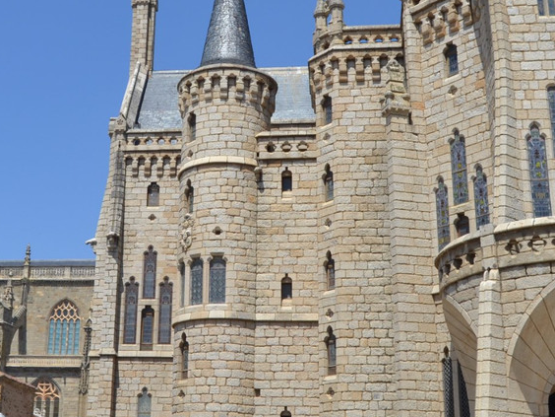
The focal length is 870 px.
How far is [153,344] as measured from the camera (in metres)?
36.7

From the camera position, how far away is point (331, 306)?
3182cm

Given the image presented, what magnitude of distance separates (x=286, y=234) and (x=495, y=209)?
427 inches

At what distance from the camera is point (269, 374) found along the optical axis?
32.2m

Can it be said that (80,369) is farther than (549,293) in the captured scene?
Yes

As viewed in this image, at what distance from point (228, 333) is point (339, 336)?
415 cm

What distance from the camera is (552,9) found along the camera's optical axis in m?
27.0

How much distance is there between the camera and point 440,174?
2972 centimetres

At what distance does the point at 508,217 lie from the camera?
2439 centimetres

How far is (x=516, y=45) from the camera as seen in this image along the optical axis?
2649 cm

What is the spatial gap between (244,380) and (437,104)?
12.0m

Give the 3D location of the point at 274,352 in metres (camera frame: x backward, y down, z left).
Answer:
(-32.47, 5.27, 0.15)

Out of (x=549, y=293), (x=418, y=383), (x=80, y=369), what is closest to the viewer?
(x=549, y=293)

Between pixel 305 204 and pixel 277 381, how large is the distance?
677cm

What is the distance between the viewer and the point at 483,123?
2835 centimetres

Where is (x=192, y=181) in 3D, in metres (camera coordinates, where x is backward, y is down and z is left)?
(-34.76, -1.06, 3.41)

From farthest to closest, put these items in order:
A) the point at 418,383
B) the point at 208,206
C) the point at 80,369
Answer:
the point at 80,369 > the point at 208,206 > the point at 418,383

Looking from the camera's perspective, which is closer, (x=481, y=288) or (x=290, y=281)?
(x=481, y=288)

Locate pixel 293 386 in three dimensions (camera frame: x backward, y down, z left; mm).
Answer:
(-32072, 6434, -554)

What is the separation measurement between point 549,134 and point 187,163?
1490cm

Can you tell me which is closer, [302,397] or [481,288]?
[481,288]

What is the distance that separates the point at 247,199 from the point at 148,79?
14.1m

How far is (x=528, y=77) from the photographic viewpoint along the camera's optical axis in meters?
26.2
